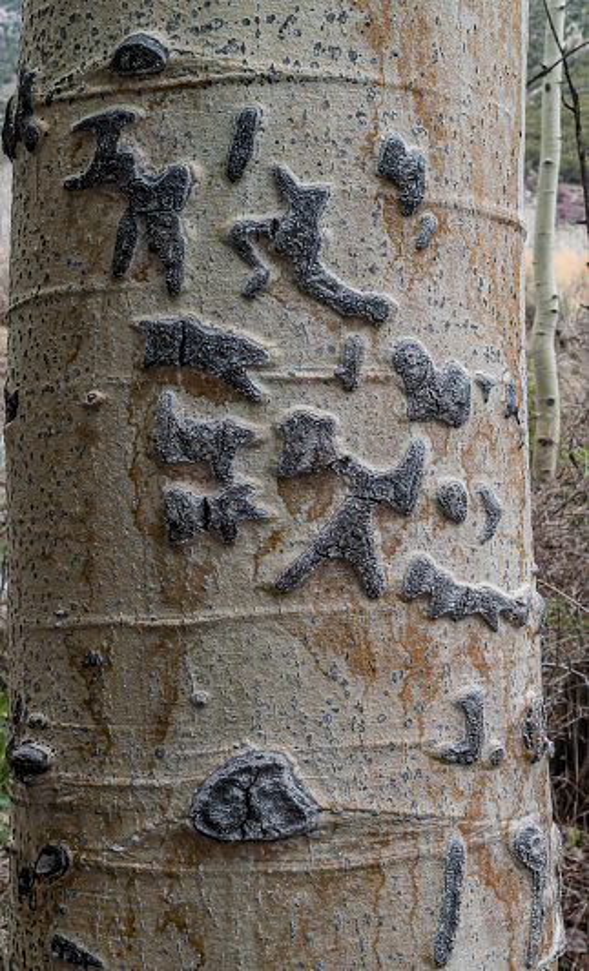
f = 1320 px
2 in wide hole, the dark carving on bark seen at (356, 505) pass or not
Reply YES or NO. NO.
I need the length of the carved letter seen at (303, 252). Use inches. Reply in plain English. Looks like 4.1 in.
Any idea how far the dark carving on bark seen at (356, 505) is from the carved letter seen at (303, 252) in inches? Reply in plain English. Just about 5.6 in.
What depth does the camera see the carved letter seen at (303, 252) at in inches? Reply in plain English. I'd estimate 28.9 in.
